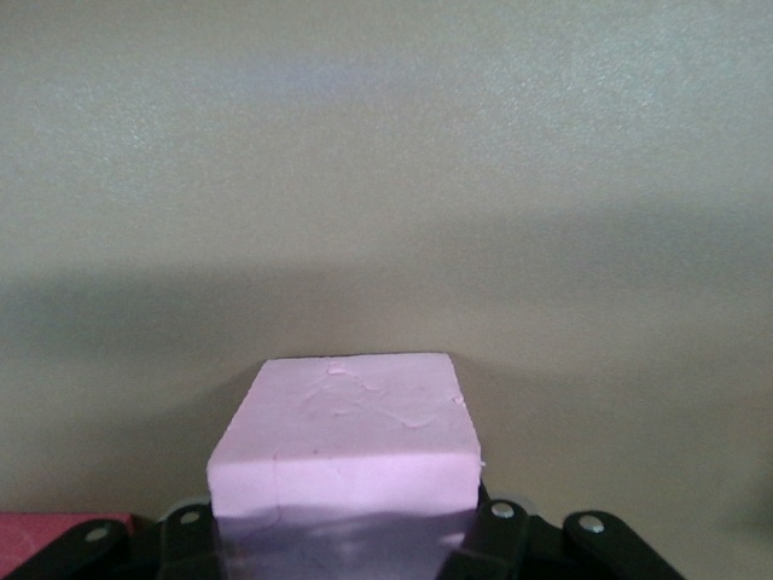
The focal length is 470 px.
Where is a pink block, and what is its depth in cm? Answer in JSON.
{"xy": [344, 465], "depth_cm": 10.4}
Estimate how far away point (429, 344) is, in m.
0.166
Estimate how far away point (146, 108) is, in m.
0.148
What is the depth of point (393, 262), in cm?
16.0
